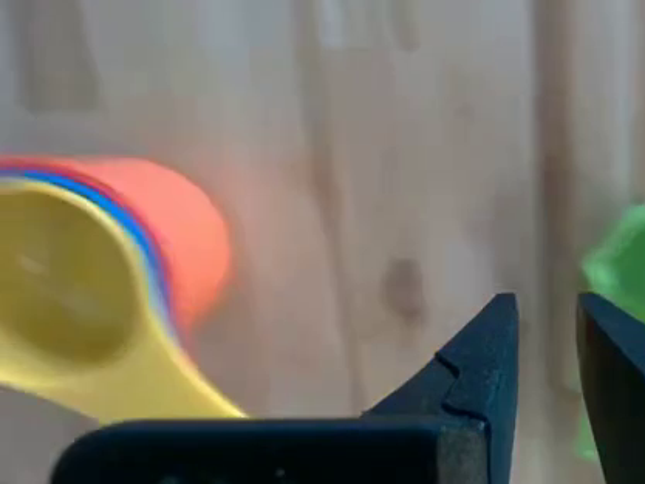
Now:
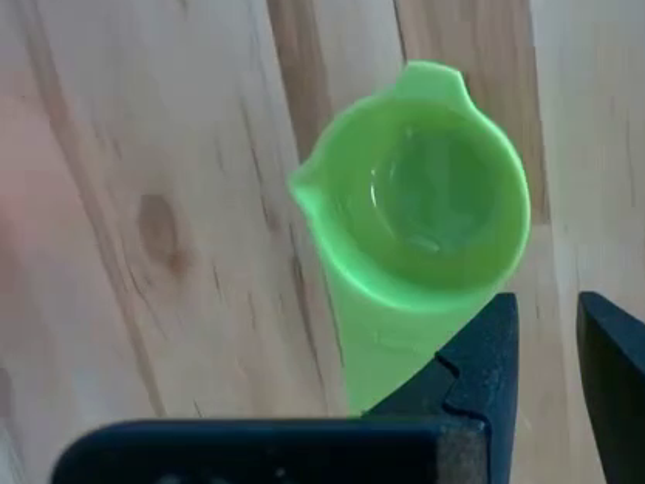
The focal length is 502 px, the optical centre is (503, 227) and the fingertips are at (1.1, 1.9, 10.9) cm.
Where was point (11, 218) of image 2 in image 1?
[257, 280]
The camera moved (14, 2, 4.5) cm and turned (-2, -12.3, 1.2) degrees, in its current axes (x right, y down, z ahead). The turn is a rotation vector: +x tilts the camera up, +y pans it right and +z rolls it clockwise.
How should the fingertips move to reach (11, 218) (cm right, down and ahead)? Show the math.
In image 1: (257, 280)
Lens distortion: small
With the camera's turn undone = (257, 280) rotated by (2, 12.3, -1.2) degrees = (381, 263)
Shift in x = 381 − 11 = 370 px
Pixels from centre = 381 − 503 = -122 px
Depth = (focal length × move right − pixels from centre × move ahead) ÷ shift = (502 × 14 − (-122) × 4.5) ÷ 370 = (7028 − (-549)) ÷ 370 = 7577 ÷ 370 = 20.5 cm
Right of the camera ≈ -20.4 cm
Down from the camera ≈ -0.3 cm
Offset = (right, down, depth) − fingertips = (-20.4, -0.3, 20.5) − (1.1, 1.9, 10.9) = (-21.5, -2.2, 9.6) cm
If I closed now, would that point be between the fingertips? no
